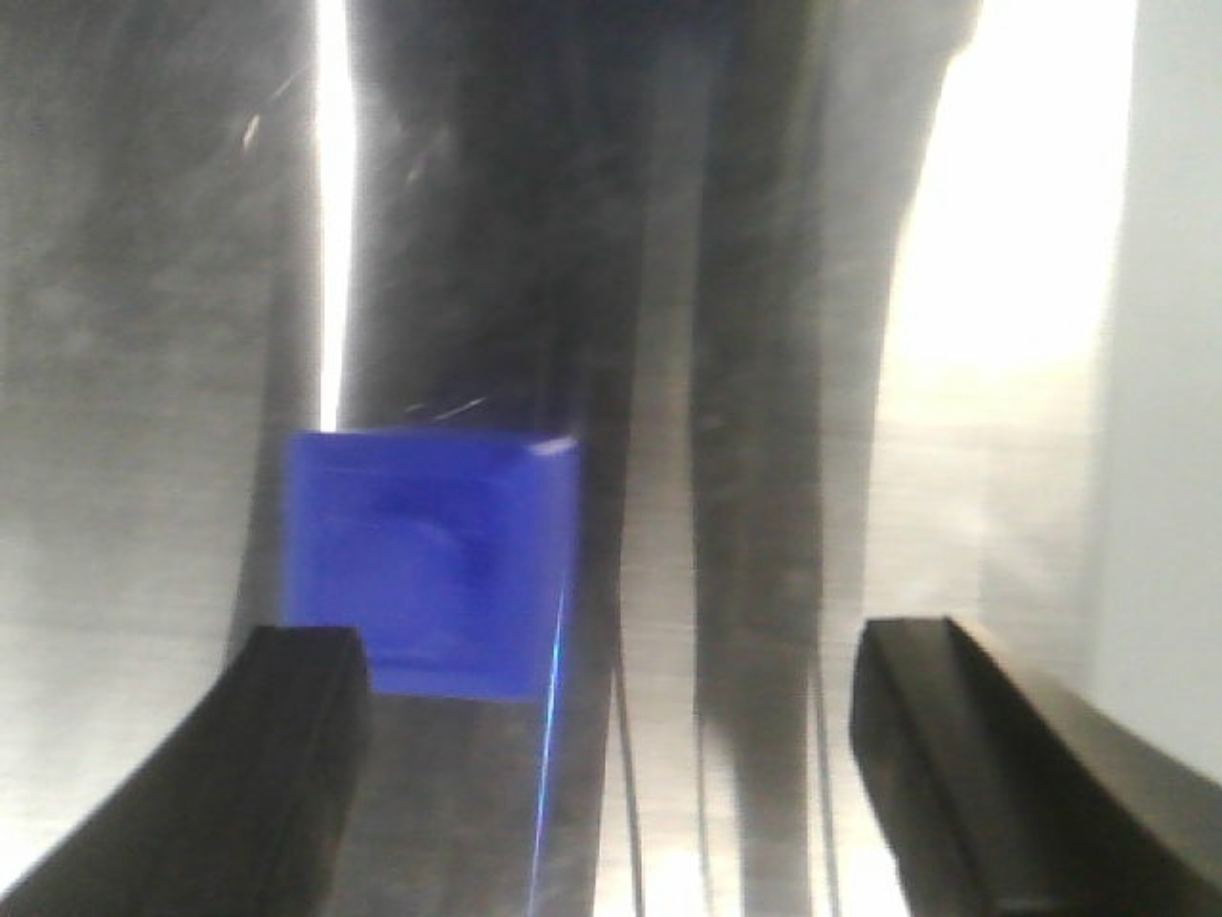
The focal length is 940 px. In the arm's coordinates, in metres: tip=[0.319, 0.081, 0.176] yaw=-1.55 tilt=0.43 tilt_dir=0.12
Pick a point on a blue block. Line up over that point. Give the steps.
Blue block: pixel (430, 539)
Going straight down, the gripper lands at: (624, 574)
Gap right in the image ≈ -0.038 m
Gap up in the image ≈ 0.011 m
Image right, in the arm's axes = (cos(yaw), sin(yaw)) = (cos(-1.55), sin(-1.55)) = (0.021, -1.000)
Image up, in the arm's axes = (-sin(yaw), cos(yaw)) = (1.000, 0.021)
Move = gap right × image right + gap up × image up = -0.038 × (0.021, -1.000) + 0.011 × (1.000, 0.021) = (0.010, 0.038) m
Goal = tip + move = (0.319, 0.081) + (0.010, 0.038) = (0.329, 0.119) m
Distance to move = √(0.010² + 0.038²) = 0.039 m
Lined up before moving (within 0.02 m)? 0.039 ≥ 0.02, so no
